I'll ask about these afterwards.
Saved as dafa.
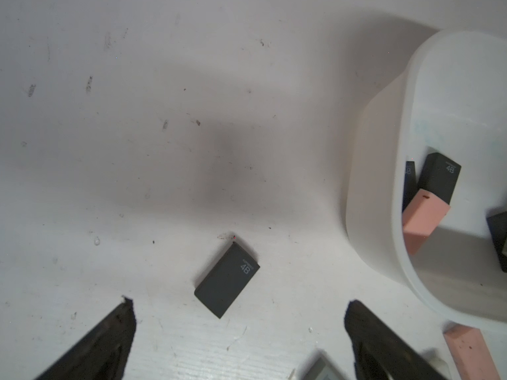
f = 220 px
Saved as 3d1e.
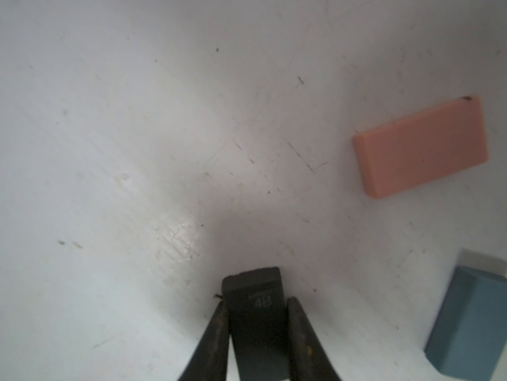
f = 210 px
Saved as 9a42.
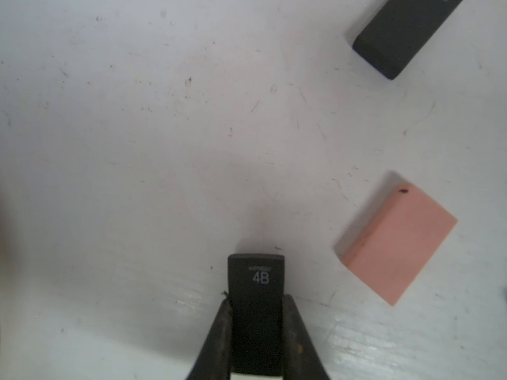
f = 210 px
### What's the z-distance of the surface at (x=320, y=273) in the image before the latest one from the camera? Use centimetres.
9 cm

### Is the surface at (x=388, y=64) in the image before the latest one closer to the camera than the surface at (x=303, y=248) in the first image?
yes

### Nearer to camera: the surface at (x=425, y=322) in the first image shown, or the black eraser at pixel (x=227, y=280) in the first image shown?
the black eraser at pixel (x=227, y=280) in the first image shown

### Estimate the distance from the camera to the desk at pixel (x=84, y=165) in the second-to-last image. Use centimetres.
8 cm

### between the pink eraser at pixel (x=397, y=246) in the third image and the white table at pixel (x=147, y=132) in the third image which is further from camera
the white table

